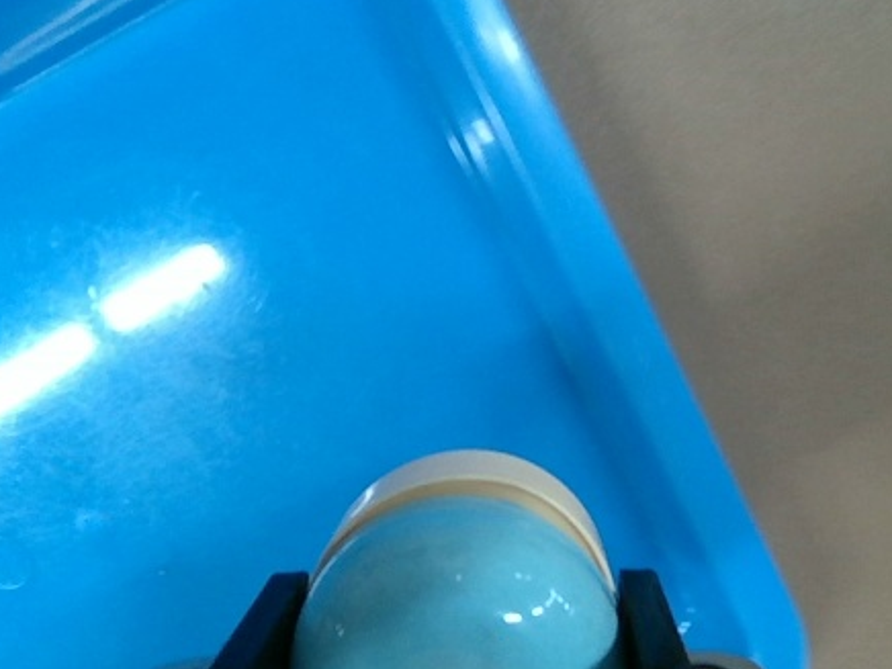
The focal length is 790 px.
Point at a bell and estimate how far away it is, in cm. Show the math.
Pixel: (459, 631)
Opposite edges: (297, 627), (618, 627)
Apparent size = 618 - 297 = 321 px
Actual size: about 5.3 cm
Depth = focal length * actual size / apparent size = 790 * 5.3 / 321 = 13.0 cm
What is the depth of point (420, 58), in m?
0.192
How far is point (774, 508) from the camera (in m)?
0.222
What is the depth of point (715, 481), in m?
0.183
